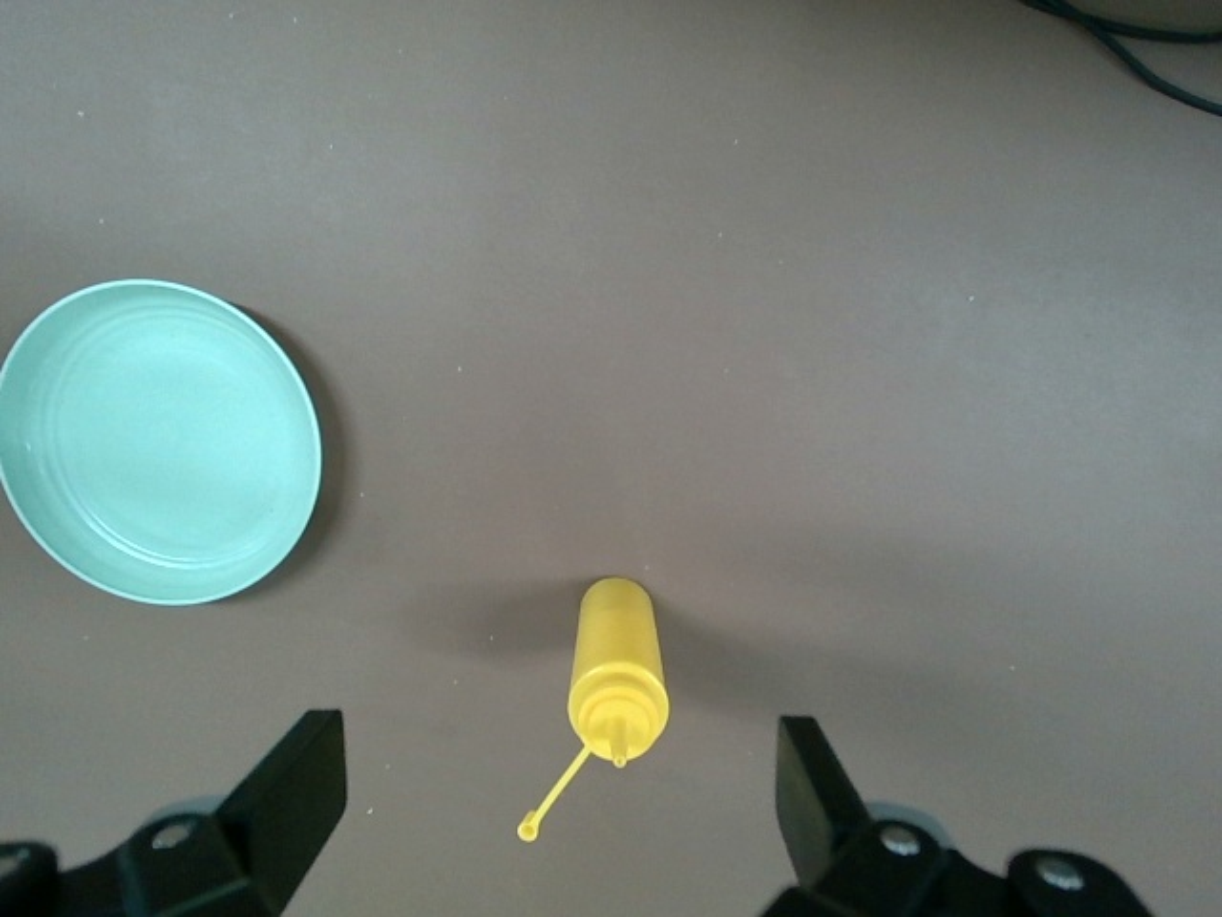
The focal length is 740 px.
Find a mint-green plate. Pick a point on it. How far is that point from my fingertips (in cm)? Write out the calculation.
Where the fingertips would meet: pixel (566, 730), depth ≈ 16.4 cm
Mint-green plate: pixel (163, 449), depth ≈ 46.6 cm
Forward = object depth − fingertip depth = 46.6 − 16.4 = 30.2 cm
Right of the fingertips ≈ -27.6 cm
Down from the fingertips ≈ -6.7 cm
Total distance = √(forward² + right² + down²) = √(30.2² + (-27.6)² + (-6.7)²) = 41.5 cm
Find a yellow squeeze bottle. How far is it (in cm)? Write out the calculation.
Location: (617, 692)
Edge pixels: (567, 707), (659, 733)
Apparent size = √((659 − 567)² + (733 − 707)²) = 96 px
Physical size ≈ 4.5 cm
Depth = focal length × physical size ÷ apparent size = 740 × 4.5 ÷ 96 = 34.7 cm
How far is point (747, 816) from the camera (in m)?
0.51
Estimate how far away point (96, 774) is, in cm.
51.0
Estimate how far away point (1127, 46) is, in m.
0.43
